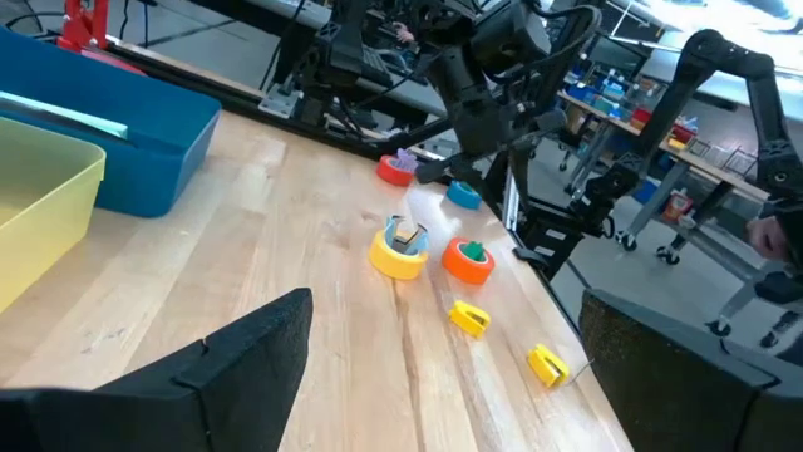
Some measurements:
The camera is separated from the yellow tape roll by 43 cm.
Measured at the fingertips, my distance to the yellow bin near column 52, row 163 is 34 cm.
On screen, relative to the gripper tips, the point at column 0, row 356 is lower.
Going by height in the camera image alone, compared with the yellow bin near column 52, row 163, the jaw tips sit lower.
